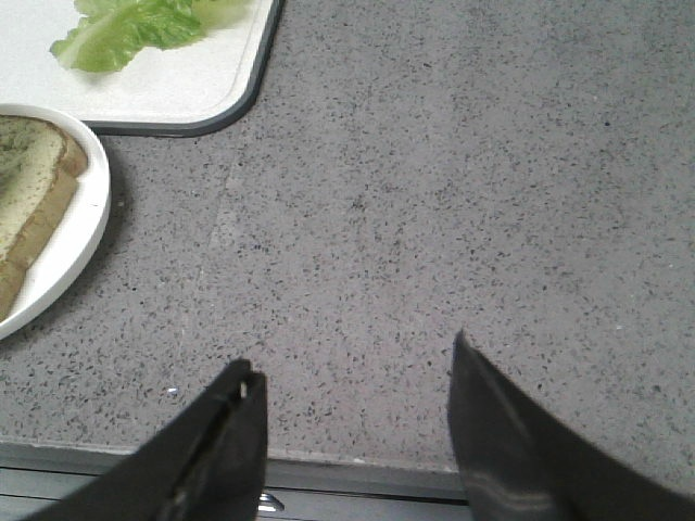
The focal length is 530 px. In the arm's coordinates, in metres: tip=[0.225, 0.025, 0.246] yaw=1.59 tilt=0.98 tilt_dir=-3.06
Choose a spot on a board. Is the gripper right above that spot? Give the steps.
Board: at (207, 91)
Where the gripper would land: (386, 511)
Offset right in the picture ≈ -0.109 m
Offset up in the picture ≈ 0.263 m
Picture right, in the arm's axes = (cos(yaw), sin(yaw)) = (cos(1.59), sin(1.59)) = (-0.019, 1.000)
Picture up, in the arm's axes = (-sin(yaw), cos(yaw)) = (-1.000, -0.019)
Move = offset right * picture right + offset up * picture up = -0.109 * (-0.019, 1.000) + 0.263 * (-1.000, -0.019) = (-0.261, -0.114) m
Target = tip + move = (0.225, 0.025) + (-0.261, -0.114) = (-0.036, -0.089) m
Distance to move = sqrt((-0.261)^2 + (-0.114)^2) = 0.285 m
Lined up (within 0.02 m)? 0.285 >= 0.02, so no
